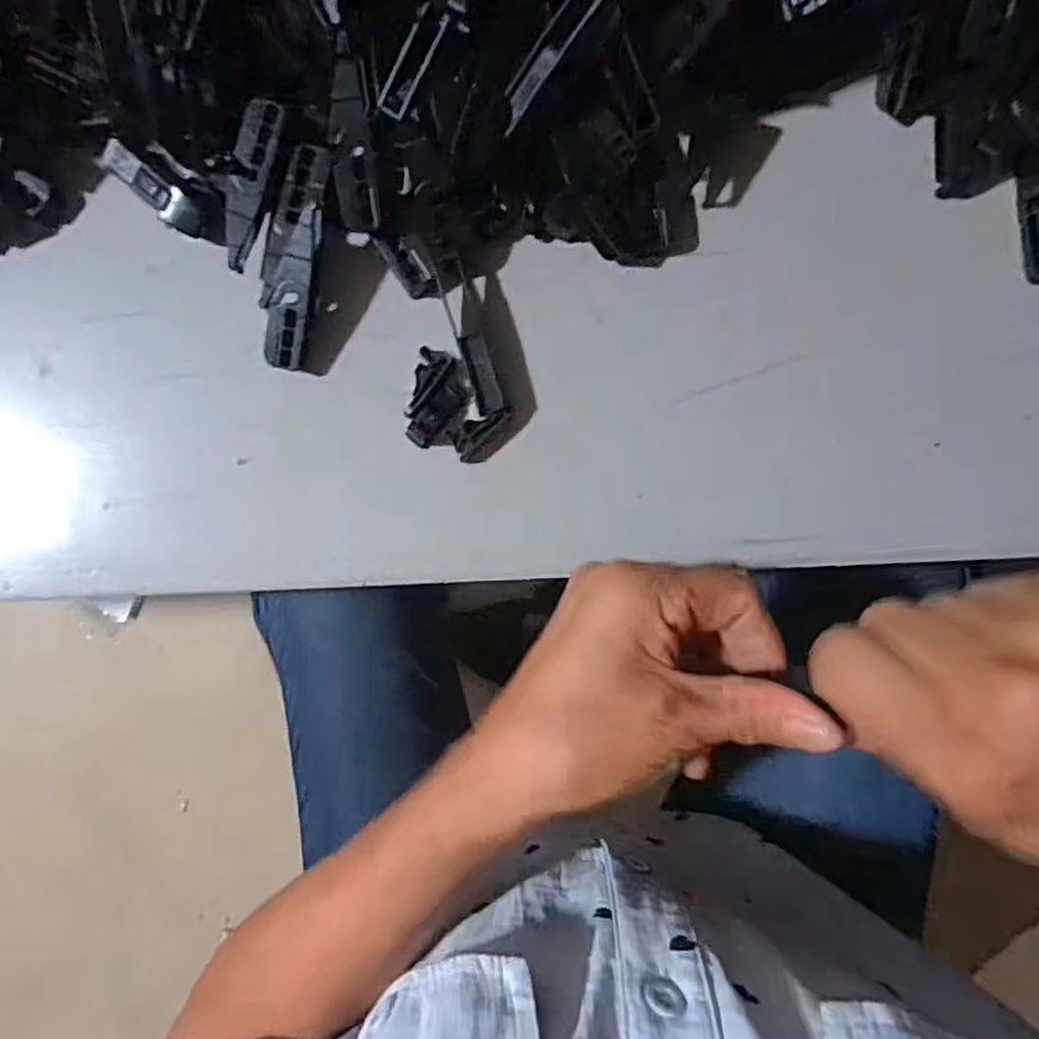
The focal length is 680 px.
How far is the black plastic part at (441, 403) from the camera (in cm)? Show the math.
Opposite edges: (446, 351), (423, 449)
Real size ≈ 4.2 cm
Apparent size = √((446 - 423)² + (449 - 351)²) = 101 px
Depth = focal length · real size / apparent size = 680 · 4.2 / 101 = 28.3 cm
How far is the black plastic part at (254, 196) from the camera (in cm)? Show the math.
Opposite edges: (267, 98), (229, 268)
Real size ≈ 7.1 cm
Apparent size = √((267 - 229)² + (268 - 98)²) = 174 px
Depth = focal length · real size / apparent size = 680 · 7.1 / 174 = 27.7 cm
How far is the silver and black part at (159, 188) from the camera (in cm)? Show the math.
Opposite edges: (106, 144), (203, 228)
Real size ≈ 5.5 cm
Apparent size = √((203 - 106)² + (228 - 144)²) = 128 px
Depth = focal length · real size / apparent size = 680 · 5.5 / 128 = 29.2 cm
